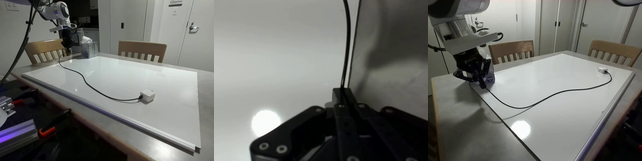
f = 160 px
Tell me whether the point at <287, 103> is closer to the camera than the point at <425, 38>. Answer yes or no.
no

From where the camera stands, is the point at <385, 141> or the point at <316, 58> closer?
The point at <385, 141> is closest.

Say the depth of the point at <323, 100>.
Depth: 251 millimeters.

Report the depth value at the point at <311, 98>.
Maybe 253 millimeters.

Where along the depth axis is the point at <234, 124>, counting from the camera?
Its depth is about 280 millimeters.

